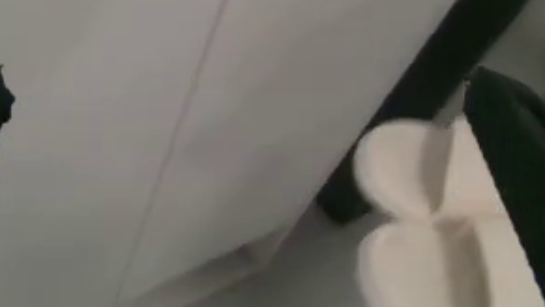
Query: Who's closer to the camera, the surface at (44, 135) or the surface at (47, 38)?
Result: surface at (47, 38)
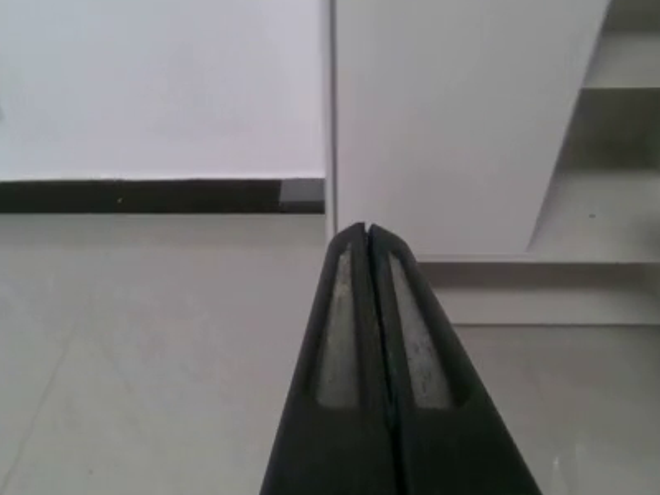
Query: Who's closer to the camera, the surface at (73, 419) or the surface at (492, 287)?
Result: surface at (73, 419)
